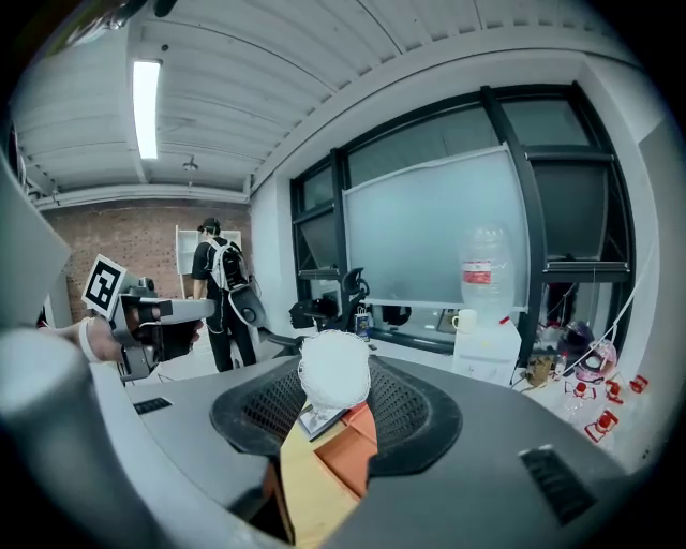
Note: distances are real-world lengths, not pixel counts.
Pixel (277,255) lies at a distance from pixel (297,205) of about eighty-five centimetres.
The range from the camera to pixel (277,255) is two hundred twenty centimetres.
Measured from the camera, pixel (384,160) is one hundred forty-four centimetres away.
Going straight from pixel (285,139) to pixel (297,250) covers one hundred fifty-two centimetres.
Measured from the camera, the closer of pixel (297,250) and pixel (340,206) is pixel (340,206).
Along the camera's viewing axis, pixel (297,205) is two hundred thirty-four centimetres out.
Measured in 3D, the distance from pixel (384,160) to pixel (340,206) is sixty-eight centimetres.
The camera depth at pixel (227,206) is two hundred forty-six centimetres.
